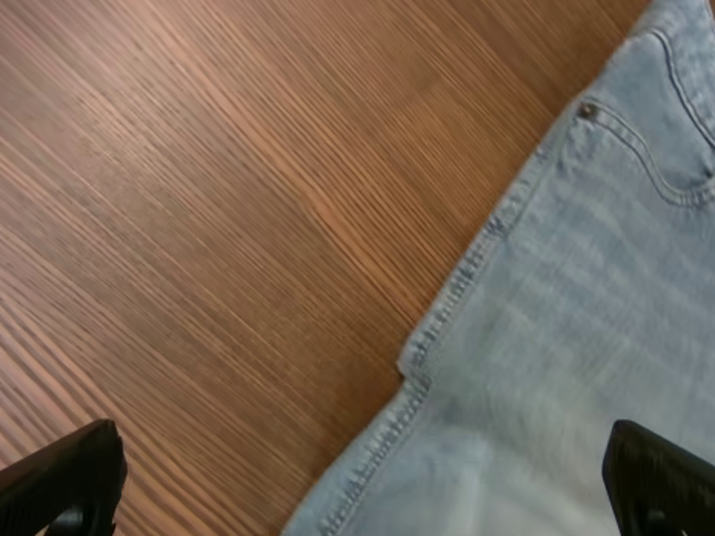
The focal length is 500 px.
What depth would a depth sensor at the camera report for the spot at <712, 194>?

Approximately 29.1 centimeters.

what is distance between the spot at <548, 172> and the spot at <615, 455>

Best guess: 20.4 centimeters.

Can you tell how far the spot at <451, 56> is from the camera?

Maybe 25.8 centimeters.

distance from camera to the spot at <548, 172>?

The depth is 26.7 centimeters.

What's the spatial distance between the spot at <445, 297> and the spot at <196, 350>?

Close to 12.4 centimeters.

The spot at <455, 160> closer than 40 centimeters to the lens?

Yep

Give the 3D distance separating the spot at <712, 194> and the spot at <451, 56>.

It comes to 18.0 centimeters.

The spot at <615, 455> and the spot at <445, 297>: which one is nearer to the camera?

The spot at <615, 455> is nearer the lens.

